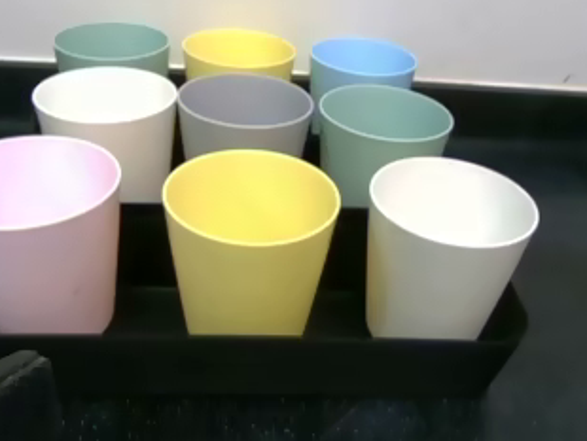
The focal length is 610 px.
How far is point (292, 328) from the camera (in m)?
0.285
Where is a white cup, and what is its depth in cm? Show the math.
Location: (451, 211)
Edge pixels: (449, 337), (456, 159)
Span in pixels = √((456 - 449)² + (337 - 159)²) = 178 px
Physical span ≈ 9.4 cm
Distance from the camera = focal length · physical span / span in pixels = 610 · 9.4 / 178 = 32.2 cm
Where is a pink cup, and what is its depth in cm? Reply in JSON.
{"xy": [21, 205], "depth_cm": 30.3}
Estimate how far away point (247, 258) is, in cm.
24.4
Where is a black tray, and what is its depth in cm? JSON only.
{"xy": [144, 360], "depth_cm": 26.6}
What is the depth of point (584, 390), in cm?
31.1
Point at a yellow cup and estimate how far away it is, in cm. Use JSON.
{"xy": [249, 199], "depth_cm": 31.4}
